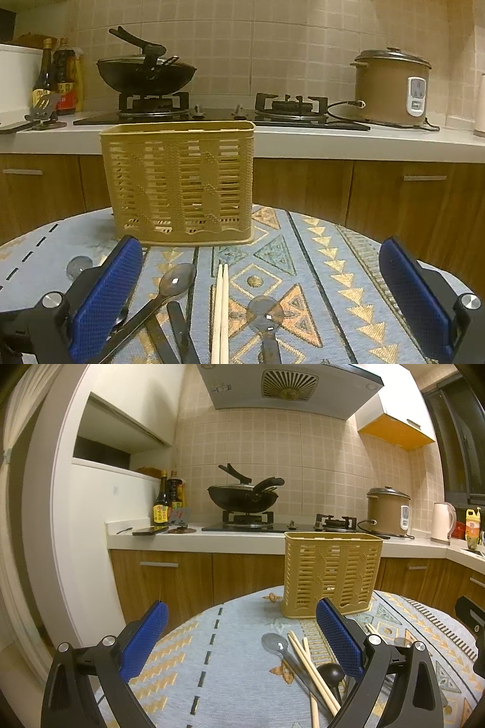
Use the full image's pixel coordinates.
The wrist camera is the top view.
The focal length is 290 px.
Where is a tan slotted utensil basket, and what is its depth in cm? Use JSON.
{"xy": [180, 182], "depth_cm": 32.8}
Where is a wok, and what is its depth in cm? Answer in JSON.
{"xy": [147, 76], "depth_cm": 70.2}
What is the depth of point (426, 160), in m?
0.61
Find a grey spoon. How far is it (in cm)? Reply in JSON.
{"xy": [273, 354], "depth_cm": 19.5}
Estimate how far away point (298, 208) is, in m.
0.63
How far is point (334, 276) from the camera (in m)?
0.29
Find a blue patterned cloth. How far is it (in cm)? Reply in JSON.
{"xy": [358, 326], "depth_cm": 22.1}
